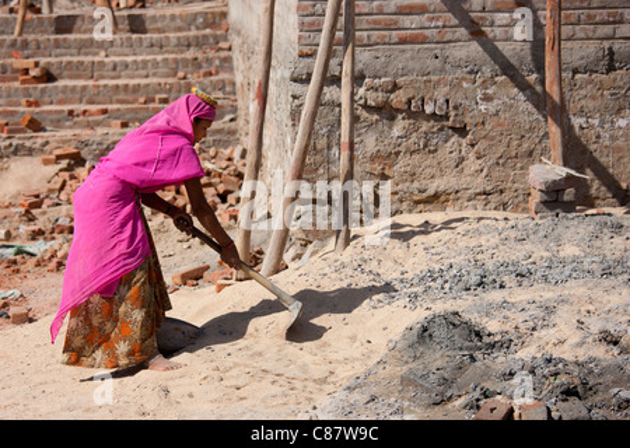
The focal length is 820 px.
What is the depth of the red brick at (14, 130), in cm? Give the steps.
Endpoints: (2, 132), (29, 131)
Physical size ≈ 33.4 cm
Size in pixels = √((29 - 2)² + (132 - 131)²) = 27 px
Depth = focal length · physical size / size in pixels = 820 · 33.4 / 27 = 1014.4 cm
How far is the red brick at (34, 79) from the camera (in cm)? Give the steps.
Endpoints: (18, 80), (48, 79)
Physical size ≈ 38.9 cm
Size in pixels = √((48 - 18)² + (80 - 79)²) = 30 px
Depth = focal length · physical size / size in pixels = 820 · 38.9 / 30 = 1063.3 cm
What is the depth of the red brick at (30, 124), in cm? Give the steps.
Endpoints: (22, 117), (42, 130)
Physical size ≈ 29.6 cm
Size in pixels = √((42 - 22)² + (130 - 117)²) = 24 px
Depth = focal length · physical size / size in pixels = 820 · 29.6 / 24 = 1011.3 cm
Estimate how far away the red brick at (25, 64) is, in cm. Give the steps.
Endpoints: (11, 64), (39, 63)
Physical size ≈ 37.0 cm
Size in pixels = √((39 - 11)² + (64 - 63)²) = 28 px
Depth = focal length · physical size / size in pixels = 820 · 37.0 / 28 = 1083.6 cm
